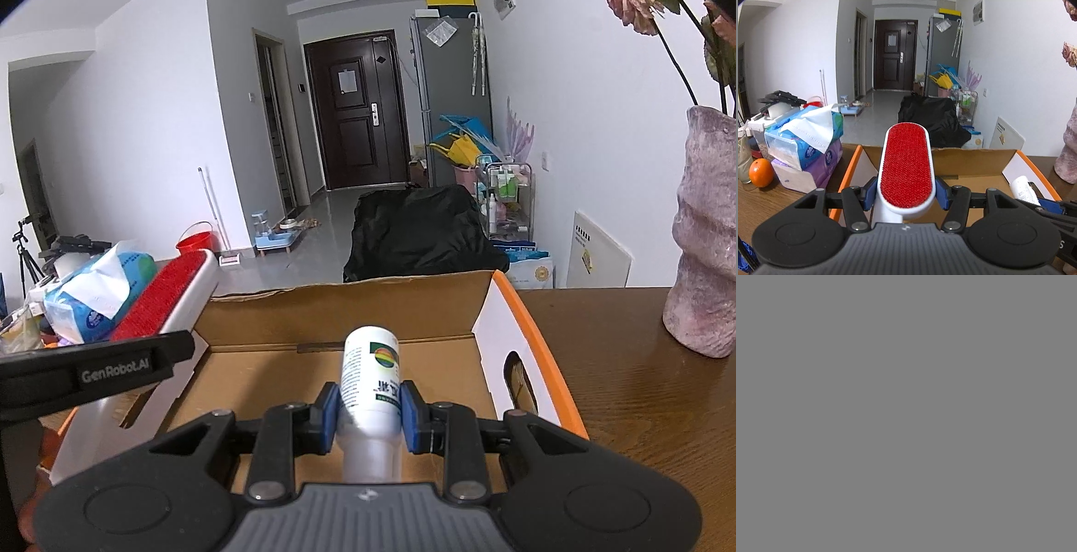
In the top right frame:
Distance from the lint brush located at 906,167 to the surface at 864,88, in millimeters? 3813 millimeters
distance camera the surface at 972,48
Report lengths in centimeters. 178.1 centimeters
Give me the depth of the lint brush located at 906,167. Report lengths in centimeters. 14.7 centimeters
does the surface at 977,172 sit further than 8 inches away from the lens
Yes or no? yes
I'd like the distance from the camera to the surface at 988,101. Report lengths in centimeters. 143.5 centimeters
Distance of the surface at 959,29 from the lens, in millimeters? 2114 millimeters
